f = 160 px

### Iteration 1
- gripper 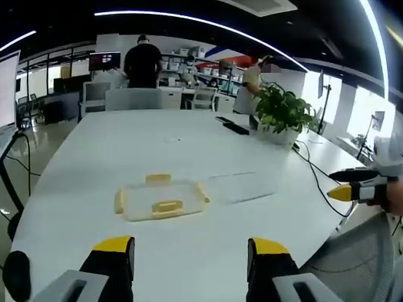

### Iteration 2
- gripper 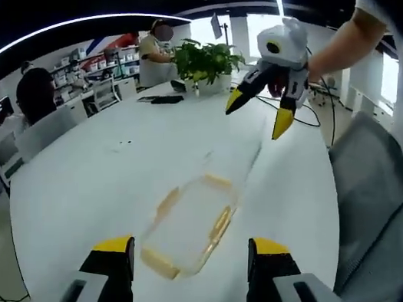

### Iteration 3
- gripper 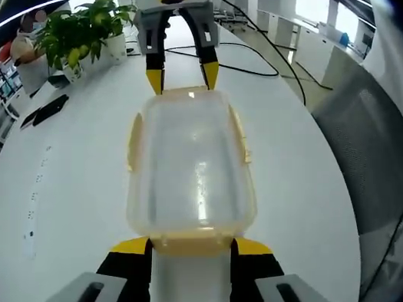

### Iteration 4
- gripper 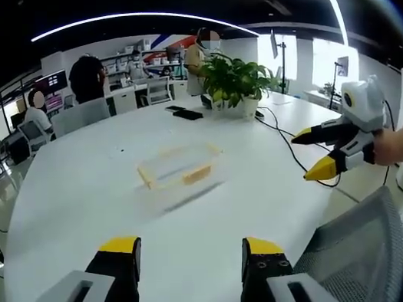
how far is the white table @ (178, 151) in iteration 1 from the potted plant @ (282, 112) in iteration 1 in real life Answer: 57.8cm
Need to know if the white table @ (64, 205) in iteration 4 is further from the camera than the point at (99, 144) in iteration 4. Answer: nope
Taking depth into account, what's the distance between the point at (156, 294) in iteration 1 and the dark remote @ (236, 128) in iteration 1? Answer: 87.0cm
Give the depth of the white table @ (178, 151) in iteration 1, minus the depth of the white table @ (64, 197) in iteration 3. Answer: 36.3cm
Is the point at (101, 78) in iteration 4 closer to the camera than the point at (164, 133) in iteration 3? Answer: nope
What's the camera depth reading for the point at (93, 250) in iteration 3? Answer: 15.0cm
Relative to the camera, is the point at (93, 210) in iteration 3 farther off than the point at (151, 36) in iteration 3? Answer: yep
